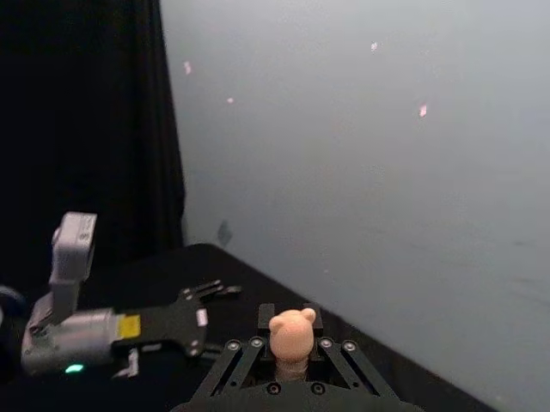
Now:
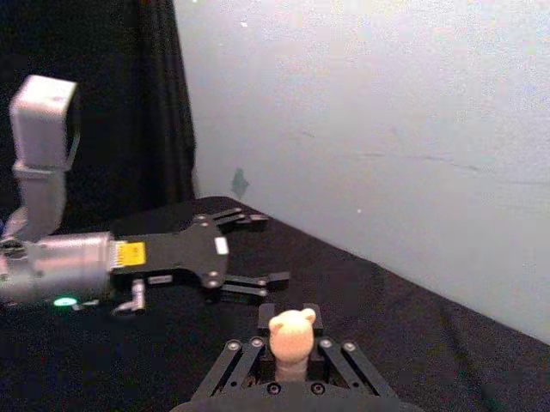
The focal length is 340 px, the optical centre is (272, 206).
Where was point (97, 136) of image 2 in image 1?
[95, 187]
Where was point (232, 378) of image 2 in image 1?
on the gripper
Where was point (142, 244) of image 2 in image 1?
[137, 317]
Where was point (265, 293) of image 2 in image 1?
hidden
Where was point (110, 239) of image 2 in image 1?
[112, 314]
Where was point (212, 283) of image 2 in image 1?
[193, 352]
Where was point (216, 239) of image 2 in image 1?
[198, 312]
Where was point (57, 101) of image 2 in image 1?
[84, 238]
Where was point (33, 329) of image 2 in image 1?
[36, 381]
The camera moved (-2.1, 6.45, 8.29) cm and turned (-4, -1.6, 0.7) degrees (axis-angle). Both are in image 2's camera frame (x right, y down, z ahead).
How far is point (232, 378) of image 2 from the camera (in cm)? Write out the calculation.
Match in image 1: it moves with the camera, so can't triangulate
Depth: about 11.2 cm
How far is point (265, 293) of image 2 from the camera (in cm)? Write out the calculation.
Match in image 1: hidden, so can't triangulate
Depth: about 28.6 cm
